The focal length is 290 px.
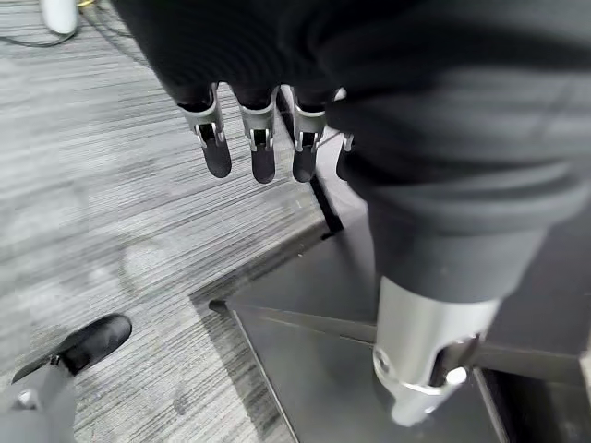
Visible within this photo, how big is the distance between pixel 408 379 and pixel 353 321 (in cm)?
14.6

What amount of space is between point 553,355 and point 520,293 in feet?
0.15

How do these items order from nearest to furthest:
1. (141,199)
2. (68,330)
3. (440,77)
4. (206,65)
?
(440,77) < (206,65) < (68,330) < (141,199)

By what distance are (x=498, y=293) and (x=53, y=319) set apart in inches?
26.41

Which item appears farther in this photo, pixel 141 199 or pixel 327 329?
pixel 141 199

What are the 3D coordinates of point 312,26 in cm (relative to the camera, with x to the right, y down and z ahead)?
(0.2, -3.8, 5.1)

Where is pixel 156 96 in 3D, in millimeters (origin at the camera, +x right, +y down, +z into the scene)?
(-332, -321, 651)

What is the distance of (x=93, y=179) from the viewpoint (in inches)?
22.32

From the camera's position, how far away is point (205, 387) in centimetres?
62.5

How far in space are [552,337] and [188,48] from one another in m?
0.18

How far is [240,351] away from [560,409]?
0.64m

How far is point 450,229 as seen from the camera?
0.182 ft

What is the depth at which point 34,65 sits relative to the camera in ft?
1.76

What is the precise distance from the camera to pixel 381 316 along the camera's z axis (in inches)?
3.33

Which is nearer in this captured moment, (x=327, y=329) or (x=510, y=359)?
(x=510, y=359)

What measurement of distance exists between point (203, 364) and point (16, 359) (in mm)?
314

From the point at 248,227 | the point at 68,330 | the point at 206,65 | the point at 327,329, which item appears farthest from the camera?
the point at 248,227

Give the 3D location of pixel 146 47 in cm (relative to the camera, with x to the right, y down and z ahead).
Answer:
(-3.7, -4.5, 6.8)

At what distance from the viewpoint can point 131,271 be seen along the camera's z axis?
0.58 metres

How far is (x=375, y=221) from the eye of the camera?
69mm

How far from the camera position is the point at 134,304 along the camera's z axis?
0.57 m

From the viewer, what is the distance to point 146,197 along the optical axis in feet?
2.01

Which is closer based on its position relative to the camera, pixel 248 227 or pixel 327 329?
pixel 327 329
